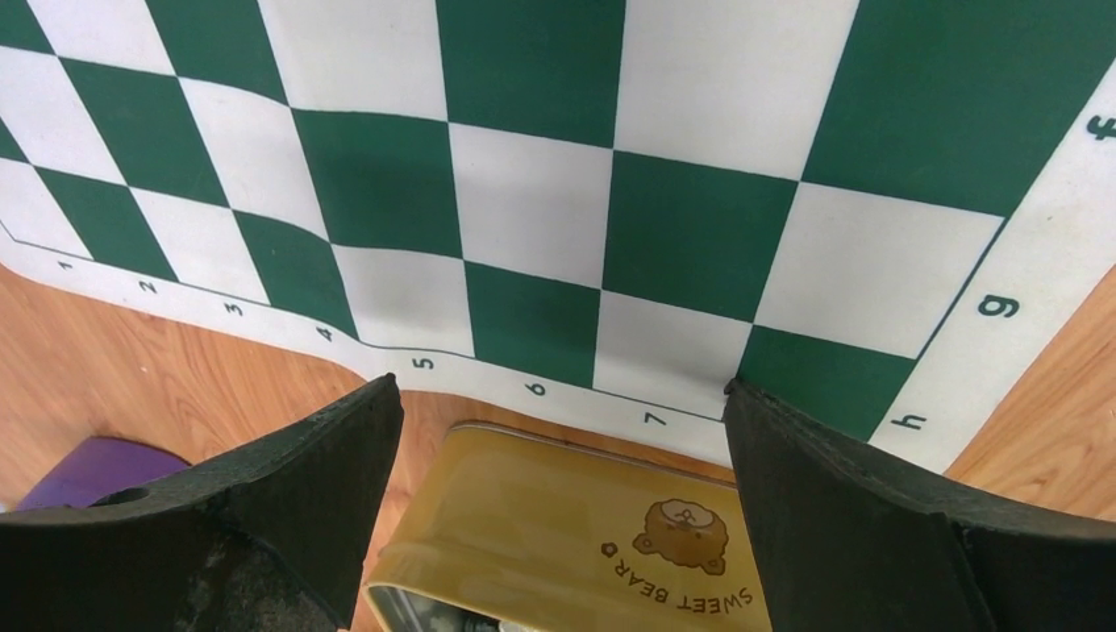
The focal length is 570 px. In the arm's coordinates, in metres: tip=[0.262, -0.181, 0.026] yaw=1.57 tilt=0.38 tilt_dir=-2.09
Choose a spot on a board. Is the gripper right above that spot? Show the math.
Board: pixel (567, 207)
Spot straight below the gripper: (578, 355)
Error right in the image ~ -0.003 m
Error up in the image ~ 0.046 m
Image right, in the arm's axes = (cos(yaw), sin(yaw)) = (cos(1.57), sin(1.57)) = (0.001, 1.000)
Image up, in the arm's axes = (-sin(yaw), cos(yaw)) = (-1.000, 0.001)
Move = error right * image right + error up * image up = -0.003 * (0.001, 1.000) + 0.046 * (-1.000, 0.001) = (-0.046, -0.003) m
Target = tip + move = (0.262, -0.181) + (-0.046, -0.003) = (0.216, -0.184) m
Distance to move = sqrt((-0.046)**2 + (-0.003)**2) = 0.046 m
Lined up (within 0.02 m)? 0.046 >= 0.02, so no
